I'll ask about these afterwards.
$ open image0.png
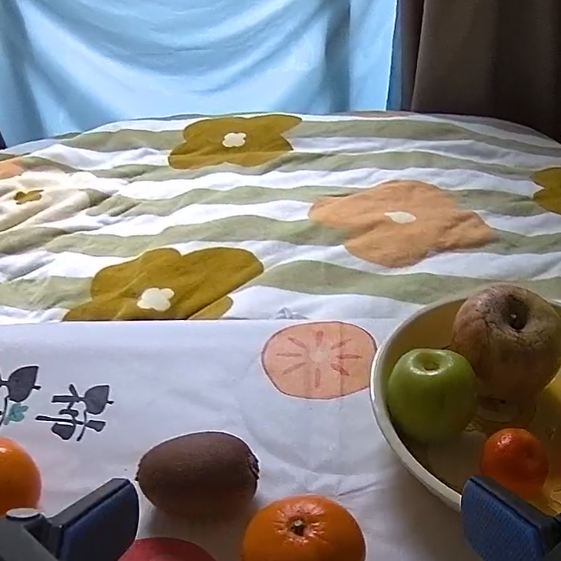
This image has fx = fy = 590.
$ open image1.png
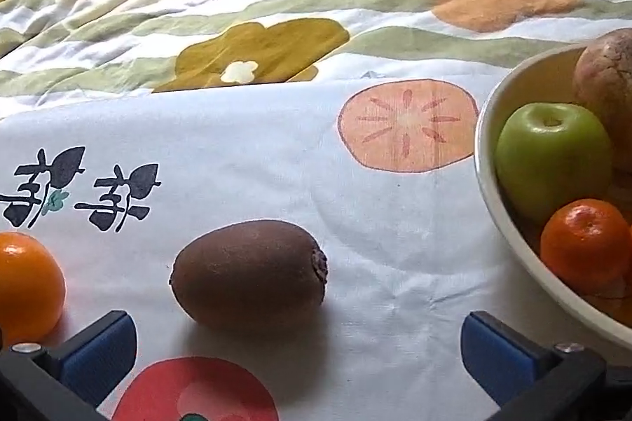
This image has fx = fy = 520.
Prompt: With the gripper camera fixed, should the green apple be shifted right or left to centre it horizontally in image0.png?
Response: left

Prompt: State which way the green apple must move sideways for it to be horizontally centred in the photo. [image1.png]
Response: left

